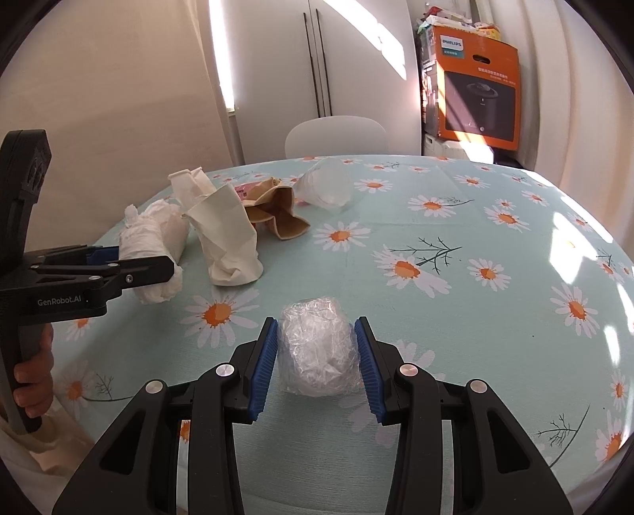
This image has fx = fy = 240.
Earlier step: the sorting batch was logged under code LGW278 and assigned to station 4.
Operator: What distance separates the point at (286, 332) from the camera?
Robot: 11.3 cm.
Operator: Distance from the point at (414, 122) to the plastic ball seen at (314, 351)?
Robot: 129.6 cm.
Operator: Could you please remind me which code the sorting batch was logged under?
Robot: The sorting batch was logged under code LGW278.
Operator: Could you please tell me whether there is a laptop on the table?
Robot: No, there isn't.
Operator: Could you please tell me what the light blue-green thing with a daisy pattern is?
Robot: It is a tablecloth covering the table.
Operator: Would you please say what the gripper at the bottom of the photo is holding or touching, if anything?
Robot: It has a crumpled ball of clear plastic between its blue-tipped jaws.
Operator: Range to the plastic ball seen at (314, 351)?
Robot: 10.4 cm.
